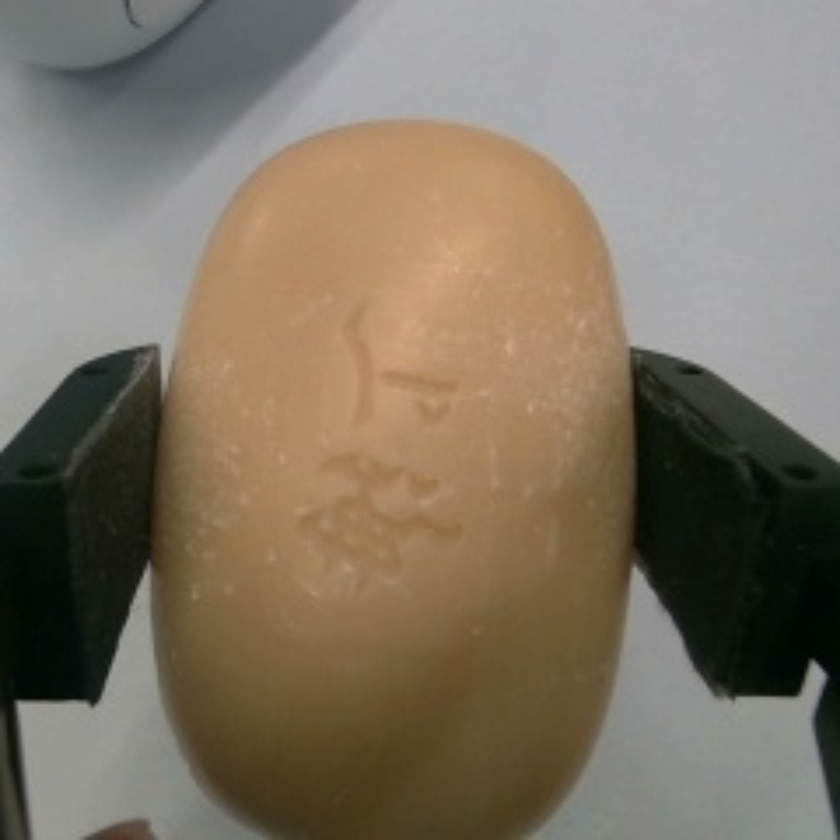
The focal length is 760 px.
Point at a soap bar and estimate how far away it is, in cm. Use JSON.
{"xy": [393, 460], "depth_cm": 8.0}
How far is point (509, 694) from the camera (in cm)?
8.0
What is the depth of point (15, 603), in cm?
7.5
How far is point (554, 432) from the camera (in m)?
0.084
